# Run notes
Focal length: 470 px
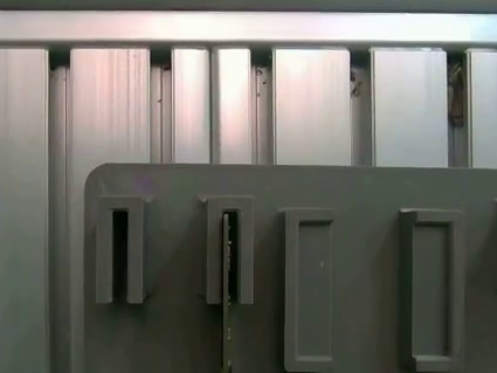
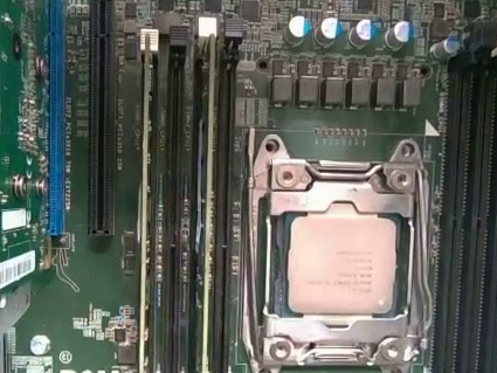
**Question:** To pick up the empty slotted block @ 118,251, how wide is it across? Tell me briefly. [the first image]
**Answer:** Approximately 1.6 centimetres.

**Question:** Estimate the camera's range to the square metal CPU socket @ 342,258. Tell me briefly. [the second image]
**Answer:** About 18.5 centimetres.

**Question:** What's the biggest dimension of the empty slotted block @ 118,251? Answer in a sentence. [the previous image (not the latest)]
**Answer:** It comes to about 3.4 centimetres.

